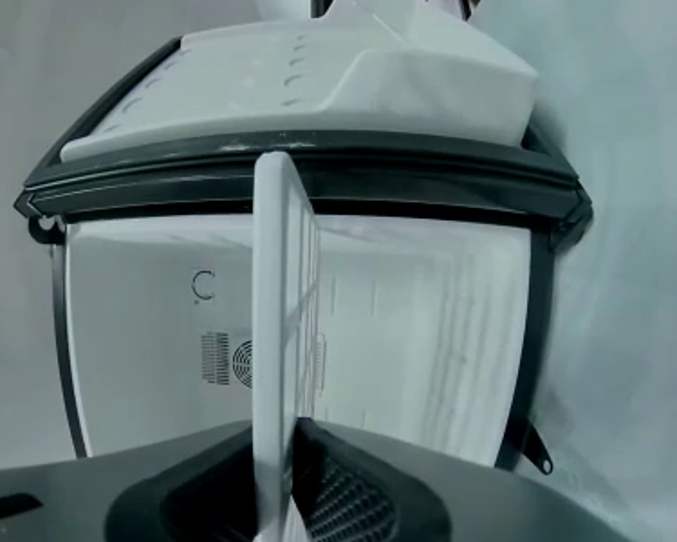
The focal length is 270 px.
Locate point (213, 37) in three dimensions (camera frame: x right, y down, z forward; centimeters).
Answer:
(-17.2, -36.1, 31.5)

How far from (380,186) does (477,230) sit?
3.55 inches

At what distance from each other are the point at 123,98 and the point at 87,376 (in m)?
0.312

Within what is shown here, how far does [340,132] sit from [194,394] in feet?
1.435

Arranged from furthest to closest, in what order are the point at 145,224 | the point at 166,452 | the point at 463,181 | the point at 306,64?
the point at 306,64 > the point at 145,224 > the point at 463,181 > the point at 166,452

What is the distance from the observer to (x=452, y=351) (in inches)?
12.04

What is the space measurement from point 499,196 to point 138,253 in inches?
13.88

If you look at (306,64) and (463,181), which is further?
(306,64)

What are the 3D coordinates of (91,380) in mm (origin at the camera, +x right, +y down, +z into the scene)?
(-246, 111, 194)

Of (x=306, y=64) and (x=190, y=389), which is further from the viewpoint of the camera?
(x=190, y=389)

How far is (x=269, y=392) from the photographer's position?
0.078m

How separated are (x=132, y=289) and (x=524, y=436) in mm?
434

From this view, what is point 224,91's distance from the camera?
0.214 meters

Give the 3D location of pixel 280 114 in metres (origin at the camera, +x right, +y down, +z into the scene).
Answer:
(-0.033, -0.097, 0.153)

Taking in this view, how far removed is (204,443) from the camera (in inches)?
2.87

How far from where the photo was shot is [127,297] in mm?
253

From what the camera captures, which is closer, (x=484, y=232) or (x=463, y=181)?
(x=463, y=181)

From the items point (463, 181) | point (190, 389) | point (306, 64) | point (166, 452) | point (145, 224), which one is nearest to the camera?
point (166, 452)

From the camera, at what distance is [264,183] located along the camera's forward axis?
0.080m

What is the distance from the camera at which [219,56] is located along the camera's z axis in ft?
0.896

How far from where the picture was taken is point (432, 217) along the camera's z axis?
0.192 m

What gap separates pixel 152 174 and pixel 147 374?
273 millimetres

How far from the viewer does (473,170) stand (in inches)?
6.15
